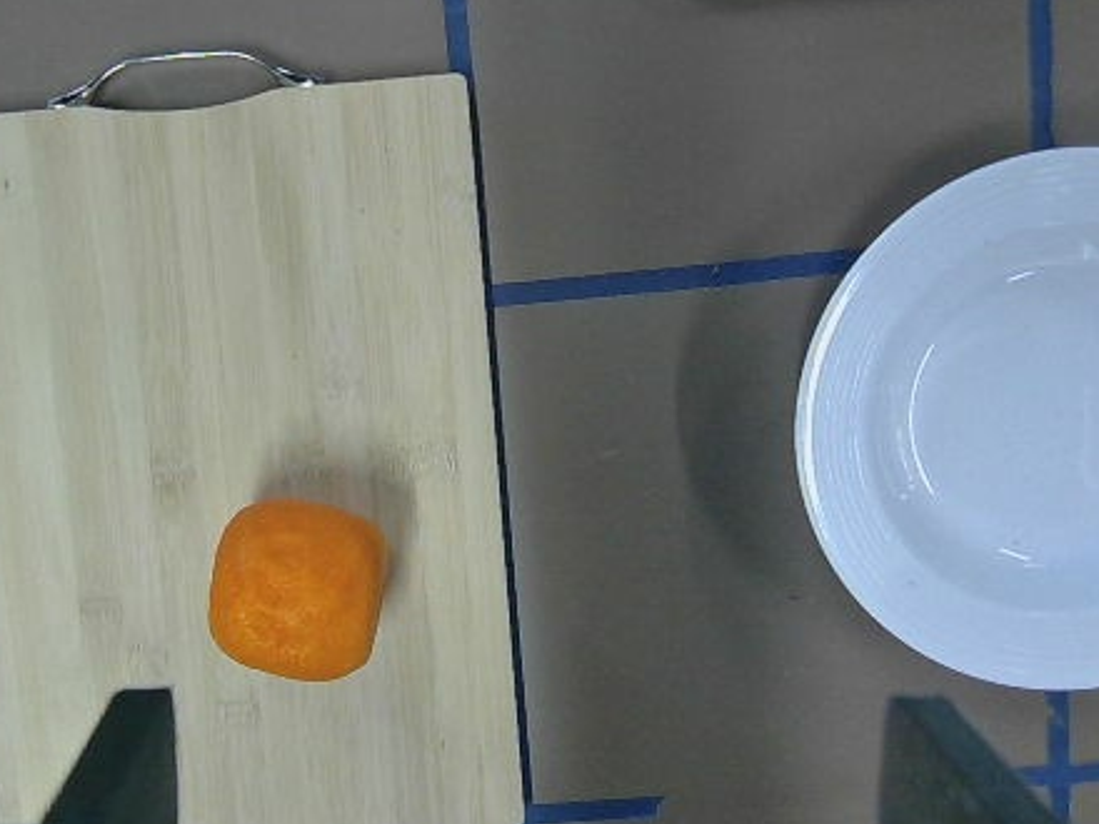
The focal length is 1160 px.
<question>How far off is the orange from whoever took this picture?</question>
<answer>47 cm</answer>
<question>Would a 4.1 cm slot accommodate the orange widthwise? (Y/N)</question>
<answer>N</answer>
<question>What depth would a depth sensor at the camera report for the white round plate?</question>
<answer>50 cm</answer>
